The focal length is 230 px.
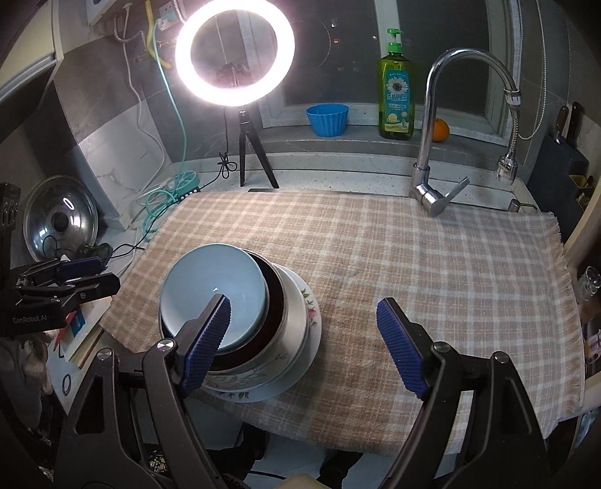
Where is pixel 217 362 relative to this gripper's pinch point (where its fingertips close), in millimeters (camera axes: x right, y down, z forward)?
(-73, 70, 40)

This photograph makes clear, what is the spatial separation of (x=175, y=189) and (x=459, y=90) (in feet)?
2.962

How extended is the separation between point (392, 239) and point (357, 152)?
11.21 inches

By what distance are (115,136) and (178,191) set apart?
0.293m

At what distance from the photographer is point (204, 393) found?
239mm

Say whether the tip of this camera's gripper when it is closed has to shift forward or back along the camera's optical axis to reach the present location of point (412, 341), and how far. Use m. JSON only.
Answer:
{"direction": "back", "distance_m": 0.052}

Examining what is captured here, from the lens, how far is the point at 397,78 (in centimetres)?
39.0

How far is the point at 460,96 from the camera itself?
467mm

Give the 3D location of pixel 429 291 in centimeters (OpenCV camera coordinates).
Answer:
(18.4, 7.7, 29.1)

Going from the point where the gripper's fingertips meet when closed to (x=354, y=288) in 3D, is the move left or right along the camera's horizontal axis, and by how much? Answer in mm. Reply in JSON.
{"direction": "right", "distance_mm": 74}

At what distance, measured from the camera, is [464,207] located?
15.39 inches

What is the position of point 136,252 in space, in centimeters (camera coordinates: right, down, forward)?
(-43.0, 3.7, 49.4)

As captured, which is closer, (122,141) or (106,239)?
(122,141)

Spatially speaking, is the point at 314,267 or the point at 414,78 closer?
the point at 314,267

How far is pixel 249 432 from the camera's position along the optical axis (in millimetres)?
717

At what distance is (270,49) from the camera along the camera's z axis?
0.482 metres

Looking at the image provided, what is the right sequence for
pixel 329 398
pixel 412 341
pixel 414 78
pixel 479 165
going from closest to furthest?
1. pixel 412 341
2. pixel 329 398
3. pixel 414 78
4. pixel 479 165

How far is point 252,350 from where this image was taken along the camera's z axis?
17.8cm

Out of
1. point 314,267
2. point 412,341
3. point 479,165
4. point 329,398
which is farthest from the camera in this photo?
point 479,165

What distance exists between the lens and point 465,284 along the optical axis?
0.282 metres

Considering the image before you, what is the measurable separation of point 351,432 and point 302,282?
0.207 meters

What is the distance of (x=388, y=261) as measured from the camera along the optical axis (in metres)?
0.337

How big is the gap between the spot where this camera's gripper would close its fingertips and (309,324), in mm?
153

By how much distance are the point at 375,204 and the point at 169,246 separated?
438mm

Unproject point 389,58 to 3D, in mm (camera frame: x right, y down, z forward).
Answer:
(197, -402, 375)

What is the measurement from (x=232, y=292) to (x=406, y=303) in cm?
22.8

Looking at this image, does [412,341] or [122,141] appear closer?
[412,341]
